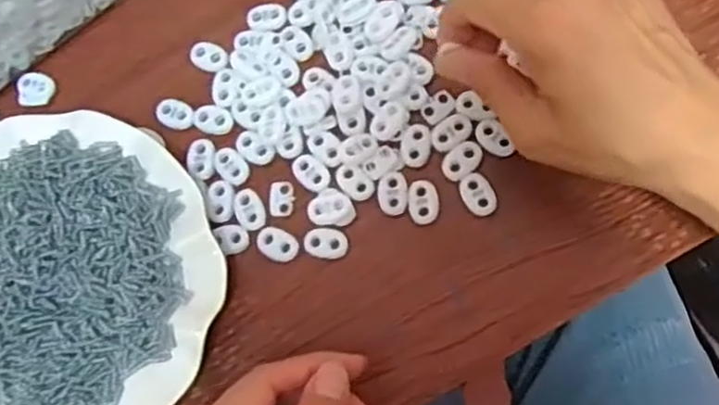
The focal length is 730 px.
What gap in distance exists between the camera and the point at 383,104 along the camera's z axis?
15.19 inches

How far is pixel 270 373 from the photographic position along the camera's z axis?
0.32m

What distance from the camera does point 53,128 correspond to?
0.40 meters

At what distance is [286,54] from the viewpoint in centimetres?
40.2

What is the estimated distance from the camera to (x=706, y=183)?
11.01 inches

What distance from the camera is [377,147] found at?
0.38m

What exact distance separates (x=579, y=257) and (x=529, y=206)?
0.116 ft

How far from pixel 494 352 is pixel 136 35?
0.951ft

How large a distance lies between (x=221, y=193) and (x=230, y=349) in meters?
0.08

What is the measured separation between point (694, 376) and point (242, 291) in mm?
290

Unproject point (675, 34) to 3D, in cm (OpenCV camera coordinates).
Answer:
(13.0, -6.9, 29.2)

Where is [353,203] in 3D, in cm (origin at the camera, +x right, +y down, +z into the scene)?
(-0.3, 0.0, 37.8)

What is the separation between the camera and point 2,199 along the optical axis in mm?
397

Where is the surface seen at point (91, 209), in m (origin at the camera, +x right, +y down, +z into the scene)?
(-0.140, 0.004, 0.387)

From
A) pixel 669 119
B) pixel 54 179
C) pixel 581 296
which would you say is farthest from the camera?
pixel 54 179

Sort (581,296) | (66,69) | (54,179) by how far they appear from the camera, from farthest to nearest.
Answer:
(66,69) > (54,179) > (581,296)

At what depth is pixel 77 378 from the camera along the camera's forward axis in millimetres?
376

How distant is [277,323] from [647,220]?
0.20 m

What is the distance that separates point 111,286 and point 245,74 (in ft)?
0.43

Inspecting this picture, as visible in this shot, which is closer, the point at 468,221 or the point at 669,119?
the point at 669,119

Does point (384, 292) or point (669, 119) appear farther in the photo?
point (384, 292)

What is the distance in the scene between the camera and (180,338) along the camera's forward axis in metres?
0.37
